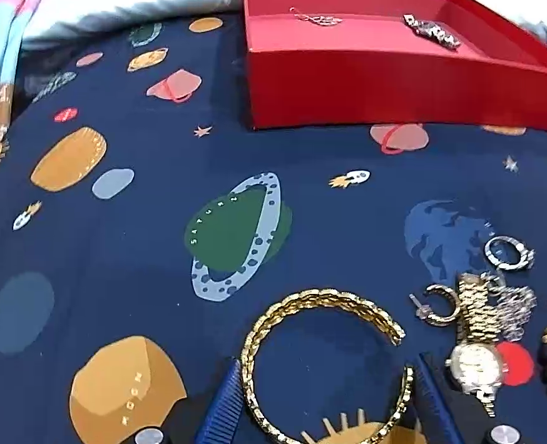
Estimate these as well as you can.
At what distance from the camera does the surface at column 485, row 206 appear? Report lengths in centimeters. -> ~17.6 cm
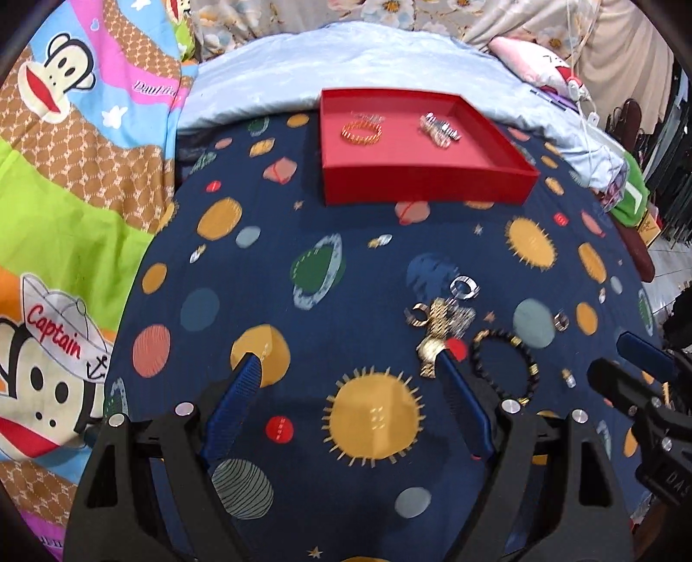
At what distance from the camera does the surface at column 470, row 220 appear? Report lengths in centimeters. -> ~24.9 cm
